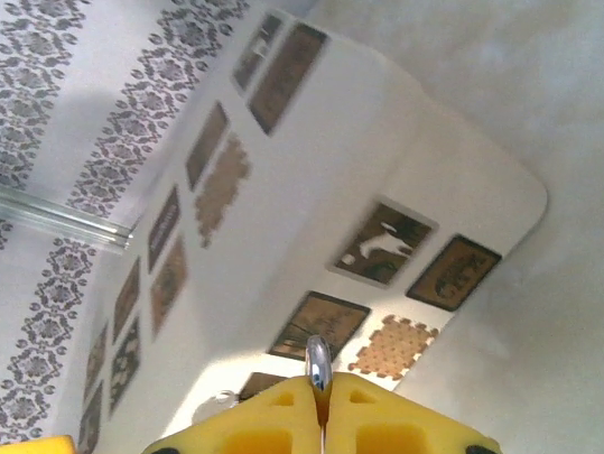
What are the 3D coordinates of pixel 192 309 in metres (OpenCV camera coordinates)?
(-0.040, 0.030, 0.160)

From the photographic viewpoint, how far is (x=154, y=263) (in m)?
0.224

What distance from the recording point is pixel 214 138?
0.207 meters

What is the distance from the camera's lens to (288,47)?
0.168 metres

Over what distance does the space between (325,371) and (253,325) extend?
0.049 metres

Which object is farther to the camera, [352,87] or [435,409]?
[435,409]

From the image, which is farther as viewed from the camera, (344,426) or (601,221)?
(601,221)

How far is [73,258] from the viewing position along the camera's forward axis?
30.52 inches

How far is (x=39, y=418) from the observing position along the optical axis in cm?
64.9

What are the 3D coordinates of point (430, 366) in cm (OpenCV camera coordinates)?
(5.0, 5.4, 16.9)

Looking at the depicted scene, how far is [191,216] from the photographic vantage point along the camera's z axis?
0.197 meters

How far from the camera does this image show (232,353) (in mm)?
134

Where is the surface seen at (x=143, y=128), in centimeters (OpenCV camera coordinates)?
(-21.6, -13.5, 61.0)

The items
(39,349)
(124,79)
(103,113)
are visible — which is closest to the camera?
(124,79)

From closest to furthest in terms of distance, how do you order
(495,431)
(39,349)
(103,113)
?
(495,431) < (103,113) < (39,349)

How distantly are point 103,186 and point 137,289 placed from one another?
0.547 meters

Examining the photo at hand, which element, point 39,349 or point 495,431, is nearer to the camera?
point 495,431

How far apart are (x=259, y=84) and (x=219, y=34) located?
34.9 centimetres

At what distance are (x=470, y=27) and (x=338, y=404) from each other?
207mm

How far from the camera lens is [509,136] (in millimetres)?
175

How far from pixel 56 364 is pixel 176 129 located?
0.416 m

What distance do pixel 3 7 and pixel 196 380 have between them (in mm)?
518

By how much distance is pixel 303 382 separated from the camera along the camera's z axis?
0.281ft
